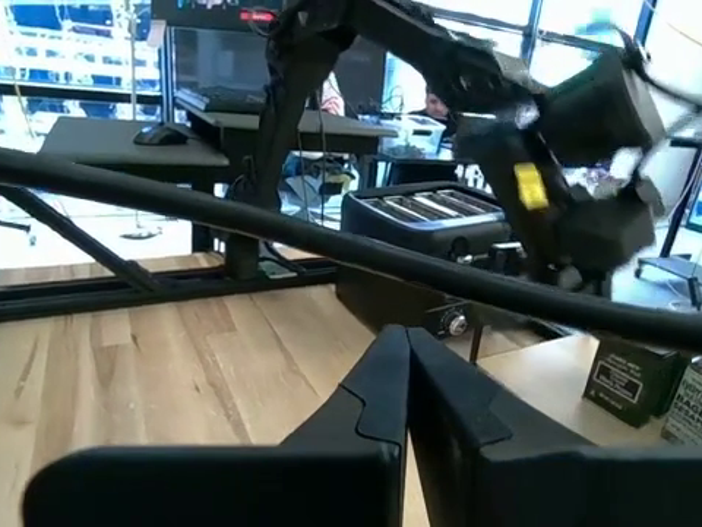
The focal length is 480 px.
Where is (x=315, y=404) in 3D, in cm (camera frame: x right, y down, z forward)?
(-3.8, 15.2, 51.1)

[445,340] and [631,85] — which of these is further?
[445,340]

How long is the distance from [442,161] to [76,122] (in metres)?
1.910

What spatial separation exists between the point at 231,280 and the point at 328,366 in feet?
0.814

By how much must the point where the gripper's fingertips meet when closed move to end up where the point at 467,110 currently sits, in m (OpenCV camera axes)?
(0.087, -0.149, 0.294)

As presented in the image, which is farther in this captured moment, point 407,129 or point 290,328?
point 407,129

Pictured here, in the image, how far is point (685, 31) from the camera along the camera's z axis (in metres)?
3.250

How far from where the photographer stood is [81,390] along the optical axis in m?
0.504

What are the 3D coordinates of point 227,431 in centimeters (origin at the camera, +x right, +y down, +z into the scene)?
(-12.0, 16.3, 46.3)

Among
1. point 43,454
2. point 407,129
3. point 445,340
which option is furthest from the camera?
point 407,129

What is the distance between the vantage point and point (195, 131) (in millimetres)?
1228

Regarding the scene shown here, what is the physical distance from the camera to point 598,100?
13.18 inches

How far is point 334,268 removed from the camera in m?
0.810

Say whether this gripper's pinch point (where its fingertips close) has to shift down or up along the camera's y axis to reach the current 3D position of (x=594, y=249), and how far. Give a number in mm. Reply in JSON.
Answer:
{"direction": "up", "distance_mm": 30}

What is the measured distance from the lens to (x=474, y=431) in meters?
0.061

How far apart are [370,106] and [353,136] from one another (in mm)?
2124

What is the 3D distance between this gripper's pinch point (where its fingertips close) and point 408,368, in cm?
2.4

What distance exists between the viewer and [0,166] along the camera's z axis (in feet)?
0.280

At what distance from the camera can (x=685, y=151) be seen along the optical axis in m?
3.411

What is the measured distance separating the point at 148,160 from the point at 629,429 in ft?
3.129

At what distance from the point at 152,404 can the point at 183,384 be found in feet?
0.142

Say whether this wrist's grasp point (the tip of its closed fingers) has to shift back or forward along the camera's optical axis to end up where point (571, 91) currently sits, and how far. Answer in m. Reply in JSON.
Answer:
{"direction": "forward", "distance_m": 0.246}

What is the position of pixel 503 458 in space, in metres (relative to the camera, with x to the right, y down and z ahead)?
(0.017, 0.021, 0.051)

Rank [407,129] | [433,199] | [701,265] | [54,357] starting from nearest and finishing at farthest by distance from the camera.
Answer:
[54,357], [433,199], [407,129], [701,265]

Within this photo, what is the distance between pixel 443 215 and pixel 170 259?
0.479 meters

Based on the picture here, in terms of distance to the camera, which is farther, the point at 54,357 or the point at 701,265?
the point at 701,265

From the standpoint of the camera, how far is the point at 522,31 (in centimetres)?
362.1
